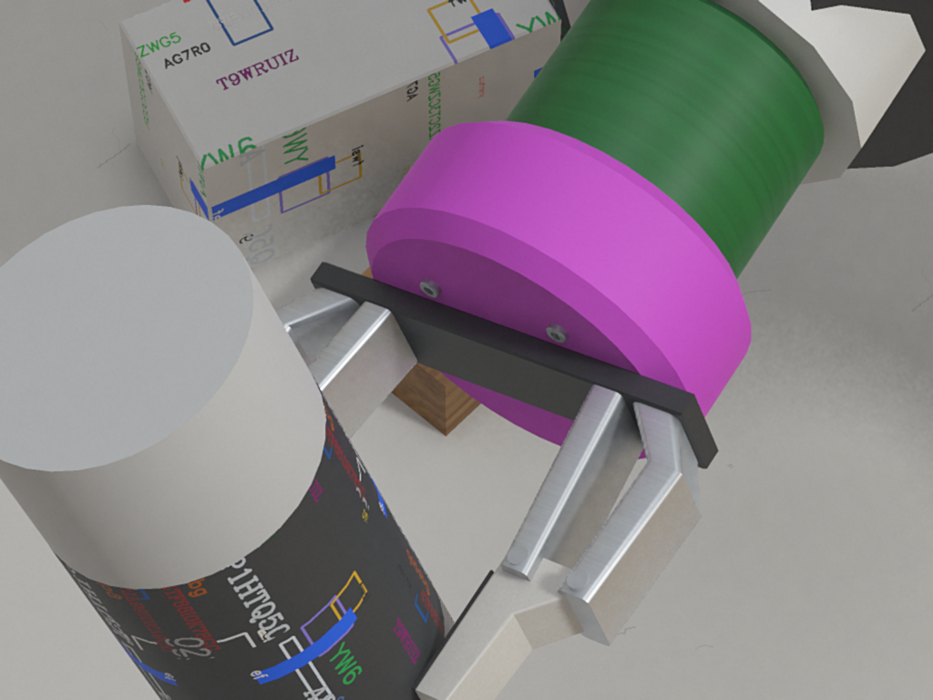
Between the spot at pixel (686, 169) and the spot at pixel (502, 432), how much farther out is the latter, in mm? 335 millimetres.
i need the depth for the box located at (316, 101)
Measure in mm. 1047 millimetres.
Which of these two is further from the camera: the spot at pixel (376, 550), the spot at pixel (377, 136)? The spot at pixel (377, 136).
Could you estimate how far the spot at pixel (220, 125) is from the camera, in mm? 1043 millimetres.
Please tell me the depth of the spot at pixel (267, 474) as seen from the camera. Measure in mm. 625 millimetres.
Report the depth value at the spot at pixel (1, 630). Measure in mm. 1029 millimetres.
